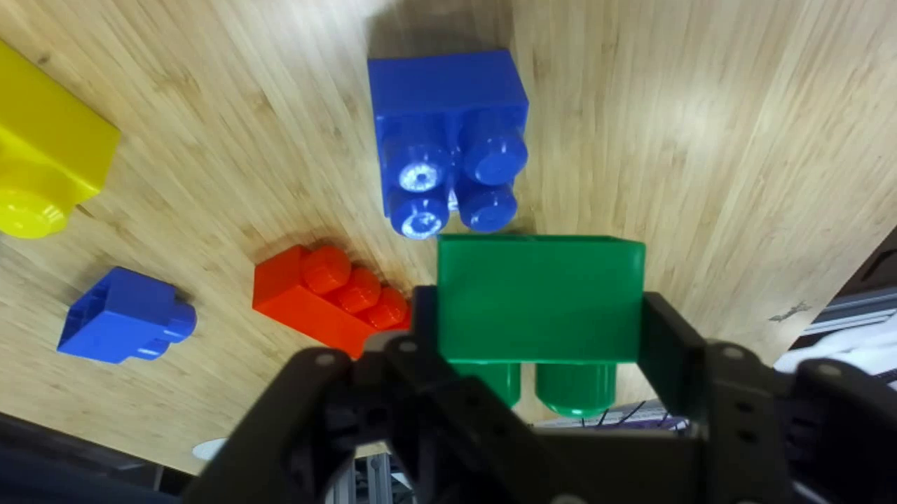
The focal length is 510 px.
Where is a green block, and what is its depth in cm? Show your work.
Position in the image: (540, 292)
Opposite edges: (438, 298), (640, 301)
Apparent size = √((640 − 438)² + (301 − 298)²) = 202 px
Actual size ≈ 5.9 cm
Depth = focal length × actual size ÷ apparent size = 510 × 5.9 ÷ 202 = 14.9 cm
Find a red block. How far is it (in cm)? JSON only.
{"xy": [325, 298], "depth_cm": 32.1}
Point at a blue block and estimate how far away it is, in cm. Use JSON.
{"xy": [126, 319], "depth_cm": 30.6}
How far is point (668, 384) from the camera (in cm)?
13.9
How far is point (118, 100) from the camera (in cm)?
22.5
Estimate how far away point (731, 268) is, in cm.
41.9
